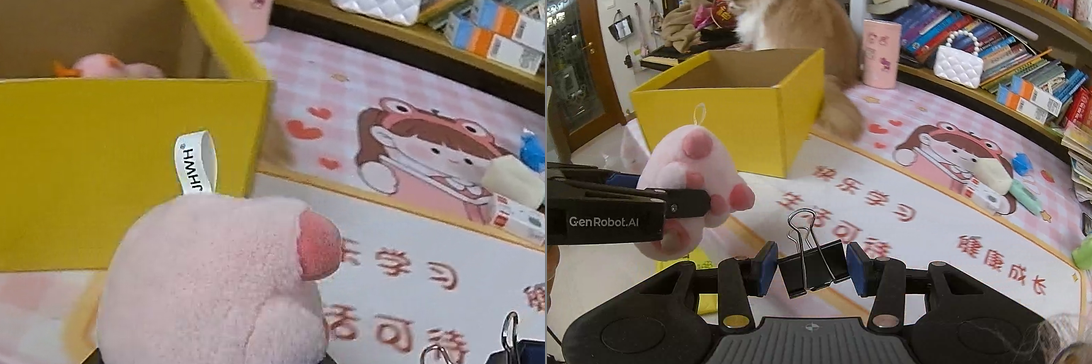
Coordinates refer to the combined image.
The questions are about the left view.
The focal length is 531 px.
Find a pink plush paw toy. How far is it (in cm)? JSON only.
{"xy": [211, 344], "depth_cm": 12.2}
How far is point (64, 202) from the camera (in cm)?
25.6
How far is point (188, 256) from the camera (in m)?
0.130
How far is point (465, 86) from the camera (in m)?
0.656
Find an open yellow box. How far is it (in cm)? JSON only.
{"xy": [12, 166], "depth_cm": 23.4}
